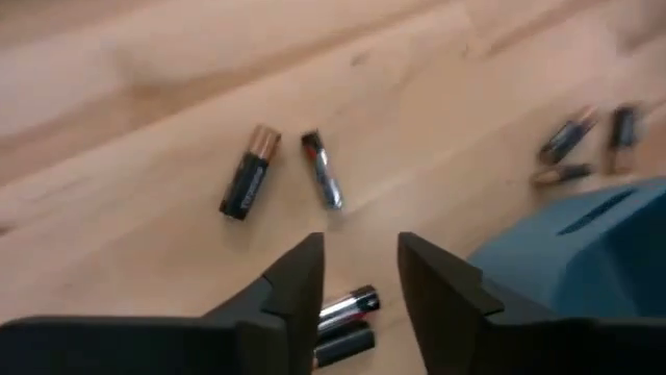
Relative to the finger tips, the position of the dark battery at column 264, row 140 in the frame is higher.
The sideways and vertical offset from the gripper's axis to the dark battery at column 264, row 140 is 4.7 cm left and 2.0 cm up.
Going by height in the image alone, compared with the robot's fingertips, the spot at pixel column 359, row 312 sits lower.
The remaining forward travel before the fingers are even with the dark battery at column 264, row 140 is 7.7 cm.
